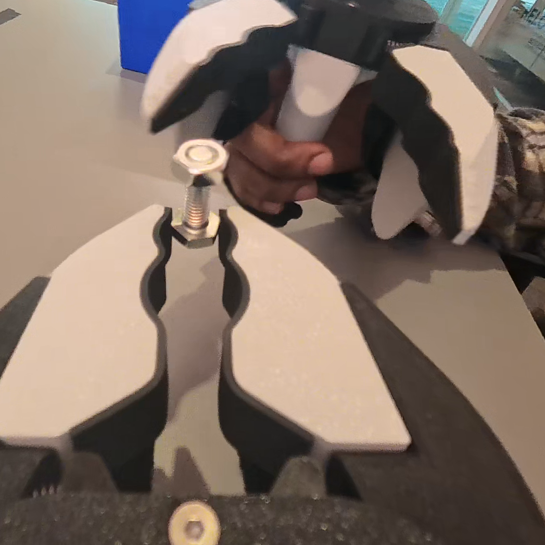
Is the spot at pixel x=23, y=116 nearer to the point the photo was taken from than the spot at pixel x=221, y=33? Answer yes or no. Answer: No
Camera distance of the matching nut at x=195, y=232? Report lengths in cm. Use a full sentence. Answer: The distance from the camera to the matching nut at x=195, y=232 is 12.1 centimeters.
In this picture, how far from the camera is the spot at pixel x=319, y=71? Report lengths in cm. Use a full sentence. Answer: From the lens, the spot at pixel x=319, y=71 is about 18.6 centimeters away.
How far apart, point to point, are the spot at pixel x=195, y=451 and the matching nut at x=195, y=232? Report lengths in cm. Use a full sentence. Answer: Measured in 3D, the distance from the spot at pixel x=195, y=451 to the matching nut at x=195, y=232 is 12.5 centimeters.
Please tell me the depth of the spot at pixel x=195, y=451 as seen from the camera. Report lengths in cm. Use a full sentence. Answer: The distance between the lens and the spot at pixel x=195, y=451 is 20.1 centimeters.
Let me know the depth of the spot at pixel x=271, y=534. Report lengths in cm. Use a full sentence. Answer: Measured from the camera, the spot at pixel x=271, y=534 is 5.2 centimeters away.
